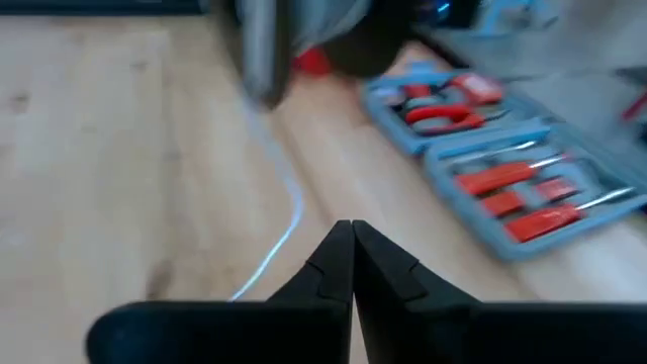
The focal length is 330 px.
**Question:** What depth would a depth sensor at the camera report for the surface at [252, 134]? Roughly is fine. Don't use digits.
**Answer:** Three hundred twenty-one millimetres.

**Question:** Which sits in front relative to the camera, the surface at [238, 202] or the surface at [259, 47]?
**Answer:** The surface at [259, 47].

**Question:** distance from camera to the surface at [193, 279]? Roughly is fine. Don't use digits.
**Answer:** Two hundred twelve millimetres.

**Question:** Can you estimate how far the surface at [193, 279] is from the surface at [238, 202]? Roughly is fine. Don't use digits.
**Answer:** Seventy millimetres.

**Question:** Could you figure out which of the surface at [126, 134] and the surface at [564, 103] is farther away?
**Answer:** The surface at [564, 103].

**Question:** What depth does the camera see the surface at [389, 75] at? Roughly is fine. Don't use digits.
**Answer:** Four hundred fifty-seven millimetres.

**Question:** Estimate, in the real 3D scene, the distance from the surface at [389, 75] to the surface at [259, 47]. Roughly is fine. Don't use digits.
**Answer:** Three hundred eighty millimetres.

